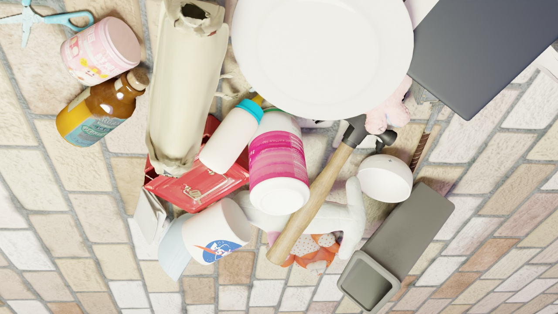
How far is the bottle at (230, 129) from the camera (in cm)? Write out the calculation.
Endpoints: (261, 96), (209, 169)
Physical size: about 13.6 cm
Apparent size = sqrt((261 - 209)^2 + (169 - 96)^2) = 90 px
Focal length: about 400 px
Distance from the camera = focal length * physical size / apparent size = 400 * 13.6 / 90 = 60.4 cm
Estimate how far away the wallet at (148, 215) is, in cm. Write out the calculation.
Endpoints: (142, 187), (149, 244)
Physical size: about 11.6 cm
Apparent size = sqrt((149 - 142)^2 + (244 - 187)^2) = 57 px
Distance from the camera = focal length * physical size / apparent size = 400 * 11.6 / 57 = 81.4 cm
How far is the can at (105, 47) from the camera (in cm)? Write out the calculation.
Endpoints: (67, 70), (135, 34)
Physical size: about 9.9 cm
Apparent size = sqrt((135 - 67)^2 + (70 - 34)^2) = 77 px
Distance from the camera = focal length * physical size / apparent size = 400 * 9.9 / 77 = 51.4 cm
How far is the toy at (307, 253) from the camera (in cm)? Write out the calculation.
Endpoints: (268, 246), (339, 248)
Physical size: about 16.7 cm
Apparent size = sqrt((339 - 268)^2 + (248 - 246)^2) = 71 px
Distance from the camera = focal length * physical size / apparent size = 400 * 16.7 / 71 = 94.1 cm
